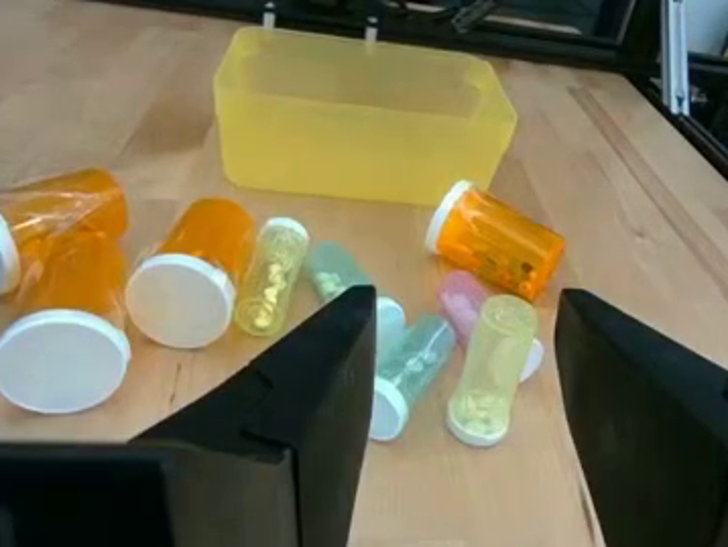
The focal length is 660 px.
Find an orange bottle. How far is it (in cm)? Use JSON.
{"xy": [487, 238], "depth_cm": 36.2}
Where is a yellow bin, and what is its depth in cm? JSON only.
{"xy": [354, 118], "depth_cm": 38.7}
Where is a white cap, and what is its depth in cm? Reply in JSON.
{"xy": [62, 354], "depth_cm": 23.8}
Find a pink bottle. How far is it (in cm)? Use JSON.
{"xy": [464, 293], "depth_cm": 34.7}
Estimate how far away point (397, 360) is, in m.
0.282
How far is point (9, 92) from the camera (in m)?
0.477
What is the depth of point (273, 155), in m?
0.399
